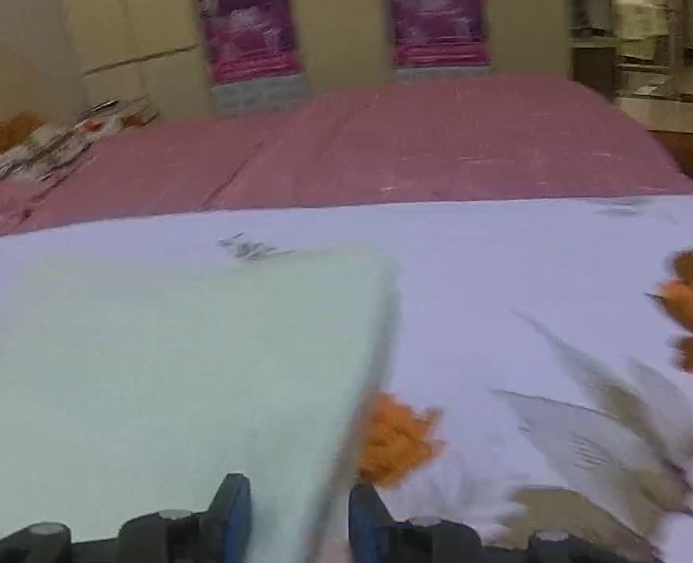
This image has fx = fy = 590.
Depth reading at the pink cover seen at (394, 152)? 1.24m
